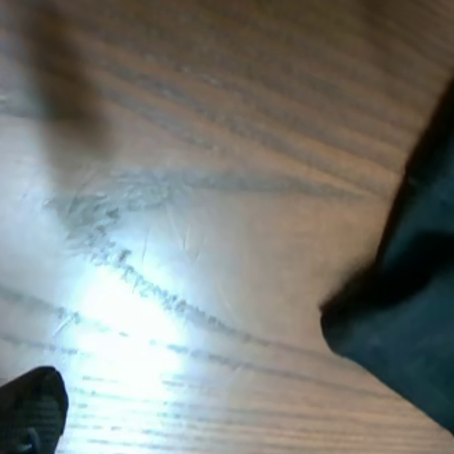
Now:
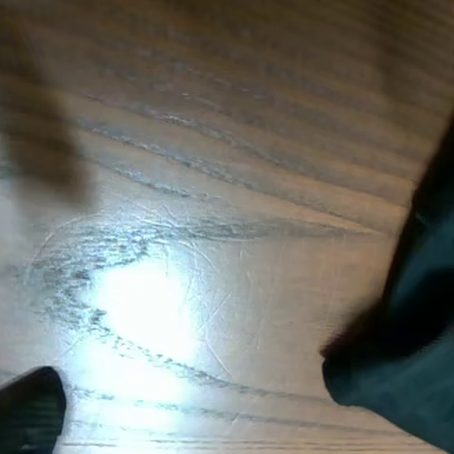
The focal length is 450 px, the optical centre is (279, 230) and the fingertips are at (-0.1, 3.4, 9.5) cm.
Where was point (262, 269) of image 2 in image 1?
[272, 223]
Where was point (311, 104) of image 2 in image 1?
[321, 74]
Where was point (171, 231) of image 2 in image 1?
[195, 180]
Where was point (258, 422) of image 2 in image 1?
[260, 373]
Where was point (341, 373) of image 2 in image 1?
[338, 323]
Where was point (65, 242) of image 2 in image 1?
[103, 181]
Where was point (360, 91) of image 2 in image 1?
[363, 66]
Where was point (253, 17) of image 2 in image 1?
out of view
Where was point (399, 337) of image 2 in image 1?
[390, 293]
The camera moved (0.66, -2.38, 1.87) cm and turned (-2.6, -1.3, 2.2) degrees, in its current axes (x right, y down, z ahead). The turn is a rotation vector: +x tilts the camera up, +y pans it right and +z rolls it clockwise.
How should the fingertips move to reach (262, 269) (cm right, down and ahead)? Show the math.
Same point in image 1: (272, 223)
Lens distortion: small
Corrected for the turn = (272, 223) rotated by (2.6, 1.3, -2.2) degrees = (282, 203)
Parallax in y = 203 - 269 = -66 px
Pixels from centre = 203 - 230 = -27 px
Depth = (focal length * move down - pixels from centre * move ahead) / parallax = (450 * (-2.38) - (-27) * 1.87) / (-66) = (-1071 - (-50.49)) / (-66) = -1020.51 / (-66) = 15.5 cm
Right of the camera = (x - centre x) * depth / focal length = (262 - 279) * 15.5 / 450 = -0.6 cm
Down from the camera = (y - centre y) * depth / focal length = (269 - 230) * 15.5 / 450 = 1.3 cm
Offset = (right, down, depth) - fingertips = (-0.6, 1.3, 15.5) - (-0.1, 3.4, 9.5) = (-0.5, -2.1, 6.0) cm
Would closing now pinch that exact spot? no
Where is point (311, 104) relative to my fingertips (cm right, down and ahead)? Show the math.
Same point in image 1: (321, 74)
Lens distortion: small
Corrected for the turn = (321, 74) rotated by (2.6, 1.3, -2.2) degrees = (326, 49)
Parallax in y = 49 - 104 = -55 px
Pixels from centre = 49 - 230 = -181 px
Depth = (focal length * move down - pixels from centre * move ahead) / parallax = (450 * (-2.38) - (-181) * 1.87) / (-55) = (-1071 - (-338.47)) / (-55) = -732.53 / (-55) = 13.3 cm
Right of the camera = (x - centre x) * depth / focal length = (311 - 279) * 13.3 / 450 = 0.9 cm
Down from the camera = (y - centre y) * depth / focal length = (104 - 230) * 13.3 / 450 = -3.7 cm
Offset = (right, down, depth) - fingertips = (0.9, -3.7, 13.3) - (-0.1, 3.4, 9.5) = (1.0, -7.1, 3.8) cm
Would closing now pinch that exact spot? no
